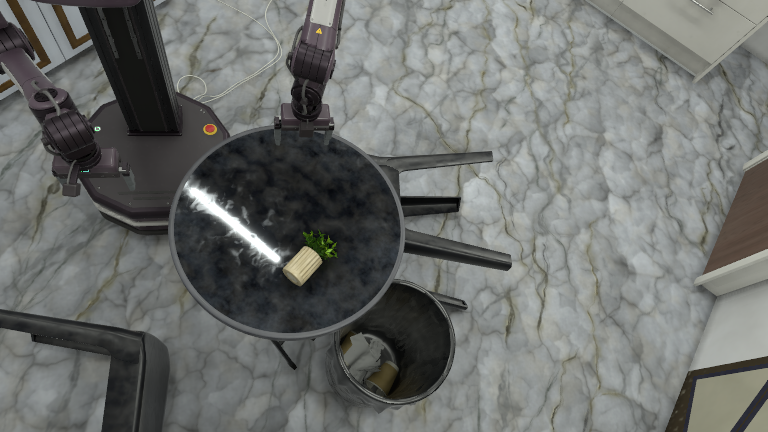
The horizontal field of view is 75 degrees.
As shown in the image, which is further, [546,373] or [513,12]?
[513,12]

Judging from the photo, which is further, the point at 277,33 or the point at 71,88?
the point at 277,33

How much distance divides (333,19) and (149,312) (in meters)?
1.304

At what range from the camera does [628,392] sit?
2.042 m

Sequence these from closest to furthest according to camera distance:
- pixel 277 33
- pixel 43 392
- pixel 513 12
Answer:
pixel 43 392 < pixel 277 33 < pixel 513 12

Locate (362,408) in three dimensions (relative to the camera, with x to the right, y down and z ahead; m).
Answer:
(-0.077, 0.690, 1.802)

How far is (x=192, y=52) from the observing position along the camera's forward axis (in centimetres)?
228.7

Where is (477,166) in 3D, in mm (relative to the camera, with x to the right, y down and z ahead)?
(438, -232, 2356)

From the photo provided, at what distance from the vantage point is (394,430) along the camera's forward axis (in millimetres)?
1794

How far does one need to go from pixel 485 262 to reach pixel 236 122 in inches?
48.93

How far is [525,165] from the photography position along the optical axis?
241.9cm

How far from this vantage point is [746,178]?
8.652 feet

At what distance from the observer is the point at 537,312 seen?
2106mm

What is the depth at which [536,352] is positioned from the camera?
2.031 m

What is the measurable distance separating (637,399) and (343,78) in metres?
1.895

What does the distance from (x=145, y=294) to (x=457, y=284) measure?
3.917 feet

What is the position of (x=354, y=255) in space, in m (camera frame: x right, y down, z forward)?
(-0.074, 0.099, 1.256)

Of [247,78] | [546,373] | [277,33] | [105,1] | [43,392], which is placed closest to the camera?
[105,1]

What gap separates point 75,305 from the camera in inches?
68.72

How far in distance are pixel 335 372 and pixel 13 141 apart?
1.566 metres

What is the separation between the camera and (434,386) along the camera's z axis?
139.3 centimetres

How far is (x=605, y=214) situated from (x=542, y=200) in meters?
0.324
